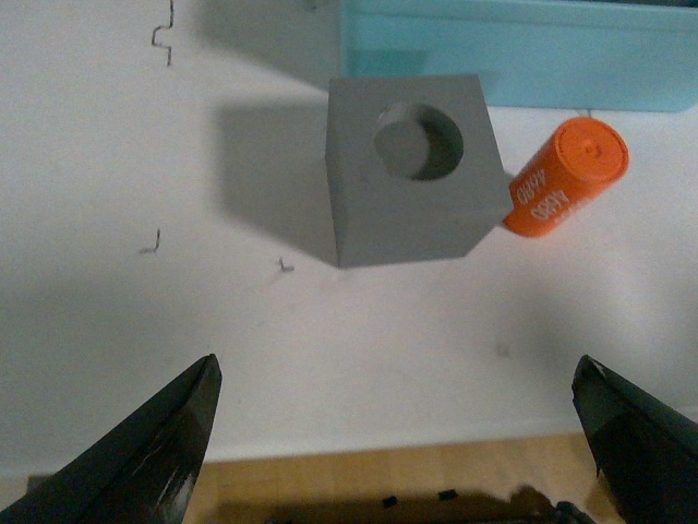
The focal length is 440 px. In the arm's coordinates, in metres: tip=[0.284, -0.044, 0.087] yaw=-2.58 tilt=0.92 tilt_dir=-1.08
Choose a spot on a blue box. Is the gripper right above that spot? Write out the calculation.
Blue box: at (539, 54)
Going straight down, the gripper lands at: (330, 412)
Offset right in the picture ~ 0.128 m
Offset up in the picture ~ 0.224 m
Picture right, in the arm's axes = (cos(yaw), sin(yaw)) = (cos(-2.58), sin(-2.58)) = (-0.846, -0.533)
Picture up, in the arm's axes = (-sin(yaw), cos(yaw)) = (0.533, -0.846)
Move = offset right * picture right + offset up * picture up = 0.128 * (-0.846, -0.533) + 0.224 * (0.533, -0.846) = (0.011, -0.258) m
New position = tip + move = (0.284, -0.044) + (0.011, -0.258) = (0.295, -0.302) m
Distance to move = sqrt(0.011**2 + (-0.258)**2) = 0.258 m
Lined up (within 0.02 m)? 0.258 >= 0.02, so no
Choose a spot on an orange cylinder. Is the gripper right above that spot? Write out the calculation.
Orange cylinder: at (585, 155)
Going straight down, the gripper lands at: (330, 412)
Offset right in the picture ~ 0.134 m
Offset up in the picture ~ 0.134 m
Picture right, in the arm's axes = (cos(yaw), sin(yaw)) = (cos(-2.58), sin(-2.58)) = (-0.846, -0.533)
Picture up, in the arm's axes = (-sin(yaw), cos(yaw)) = (0.533, -0.846)
Move = offset right * picture right + offset up * picture up = 0.134 * (-0.846, -0.533) + 0.134 * (0.533, -0.846) = (-0.042, -0.185) m
New position = tip + move = (0.284, -0.044) + (-0.042, -0.185) = (0.242, -0.229) m
Distance to move = sqrt((-0.042)**2 + (-0.185)**2) = 0.190 m
Lined up (within 0.02 m)? 0.190 >= 0.02, so no
